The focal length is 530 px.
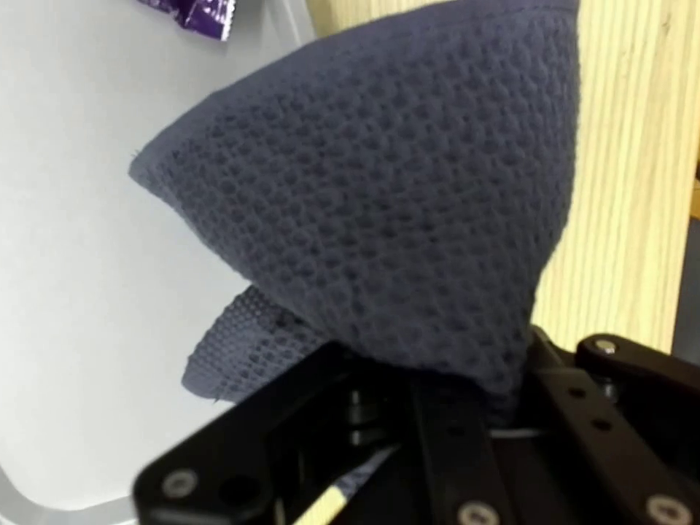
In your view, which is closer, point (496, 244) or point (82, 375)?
point (496, 244)

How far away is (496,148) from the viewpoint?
0.383 ft

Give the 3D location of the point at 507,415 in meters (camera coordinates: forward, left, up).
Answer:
(0.111, -0.032, -0.032)

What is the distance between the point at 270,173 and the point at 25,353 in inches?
11.33

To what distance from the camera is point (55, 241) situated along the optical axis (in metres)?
0.308

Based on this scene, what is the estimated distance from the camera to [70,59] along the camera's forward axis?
275 millimetres

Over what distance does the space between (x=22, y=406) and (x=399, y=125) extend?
0.341m

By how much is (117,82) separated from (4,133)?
6.8cm

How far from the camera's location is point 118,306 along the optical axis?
32.5 centimetres

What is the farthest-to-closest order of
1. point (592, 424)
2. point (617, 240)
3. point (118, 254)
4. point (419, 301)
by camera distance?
point (617, 240), point (118, 254), point (419, 301), point (592, 424)

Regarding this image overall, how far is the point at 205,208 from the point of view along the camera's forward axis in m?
0.130

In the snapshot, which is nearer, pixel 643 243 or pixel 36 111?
pixel 36 111

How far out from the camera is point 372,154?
120 mm

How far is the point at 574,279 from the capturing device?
0.344m

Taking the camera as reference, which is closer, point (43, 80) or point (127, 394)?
point (43, 80)

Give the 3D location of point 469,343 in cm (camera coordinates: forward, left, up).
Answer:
(11.0, -2.5, -1.7)

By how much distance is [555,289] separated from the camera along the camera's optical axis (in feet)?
1.134

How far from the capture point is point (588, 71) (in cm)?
29.9

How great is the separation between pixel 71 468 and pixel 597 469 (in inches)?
15.03

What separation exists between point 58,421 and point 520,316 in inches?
13.45

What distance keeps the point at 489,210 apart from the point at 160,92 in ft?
0.747

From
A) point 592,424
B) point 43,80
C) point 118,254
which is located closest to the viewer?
point 592,424

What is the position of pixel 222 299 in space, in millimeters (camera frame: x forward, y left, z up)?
(328, 79, -23)
